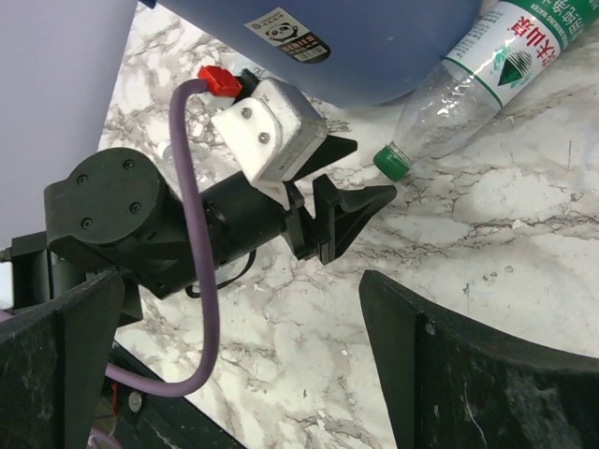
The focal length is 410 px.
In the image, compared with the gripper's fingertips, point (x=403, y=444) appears lower.
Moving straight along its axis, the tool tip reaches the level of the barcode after 0.204 metres.
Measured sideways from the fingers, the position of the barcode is 0.054 metres right.
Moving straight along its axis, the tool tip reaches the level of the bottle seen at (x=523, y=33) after 0.211 metres.
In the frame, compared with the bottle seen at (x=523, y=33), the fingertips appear lower.
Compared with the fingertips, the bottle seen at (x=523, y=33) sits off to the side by 0.202 metres right.
